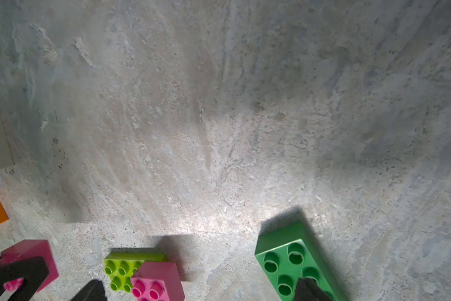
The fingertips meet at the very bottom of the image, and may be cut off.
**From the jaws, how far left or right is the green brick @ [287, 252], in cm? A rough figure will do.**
5 cm to the right

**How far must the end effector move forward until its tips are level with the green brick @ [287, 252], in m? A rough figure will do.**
0.04 m

